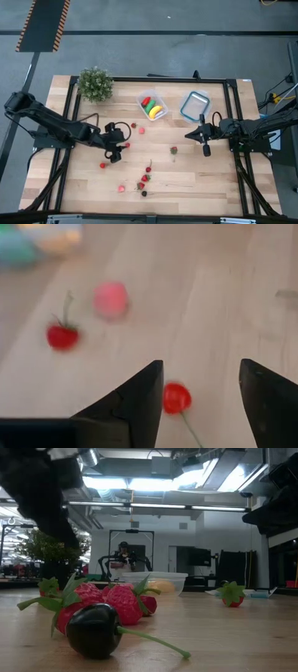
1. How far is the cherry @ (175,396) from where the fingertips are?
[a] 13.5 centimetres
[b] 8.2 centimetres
[b]
